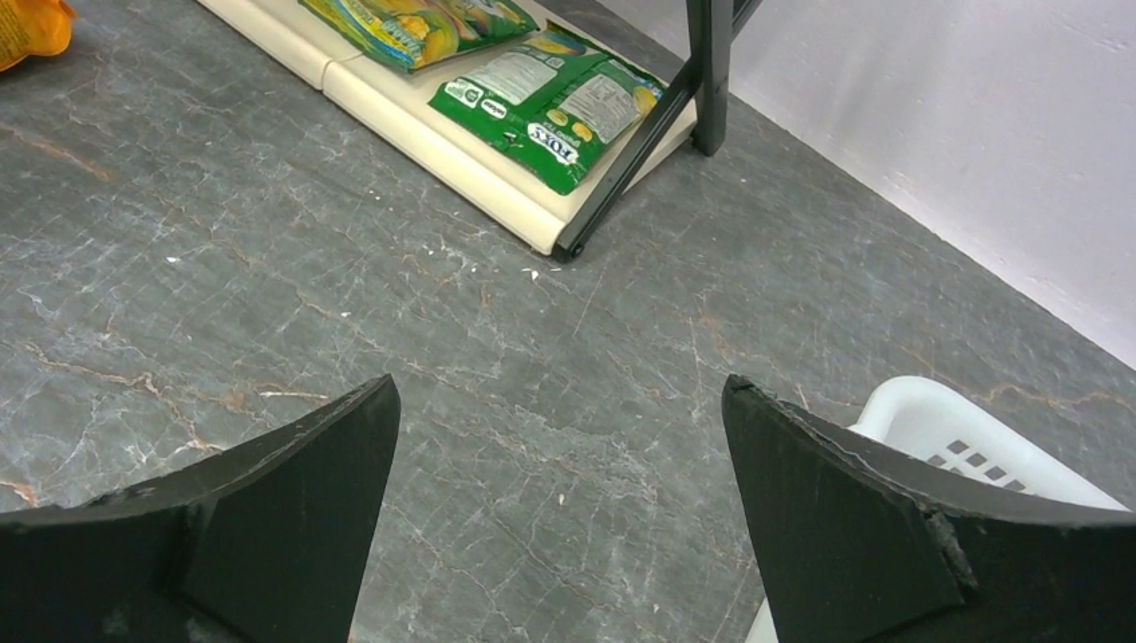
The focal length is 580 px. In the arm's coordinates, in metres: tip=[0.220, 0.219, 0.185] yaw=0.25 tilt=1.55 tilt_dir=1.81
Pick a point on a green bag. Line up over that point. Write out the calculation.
Green bag: pixel (553, 99)
Spot straight below the gripper: (474, 569)
Gap right in the image ≈ 0.023 m
Gap up in the image ≈ 0.335 m
Image right, in the arm's axes = (cos(yaw), sin(yaw)) = (cos(0.25), sin(0.25)) = (0.969, 0.247)
Image up, in the arm's axes = (-sin(yaw), cos(yaw)) = (-0.247, 0.969)
Move = gap right × image right + gap up × image up = 0.023 × (0.969, 0.247) + 0.335 × (-0.247, 0.969) = (-0.060, 0.330) m
New position = tip + move = (0.220, 0.219) + (-0.060, 0.330) = (0.160, 0.549) m
Distance to move = √((-0.060)² + 0.330²) = 0.335 m
Lined up already (within 0.02 m)? 0.335 ≥ 0.02, so no
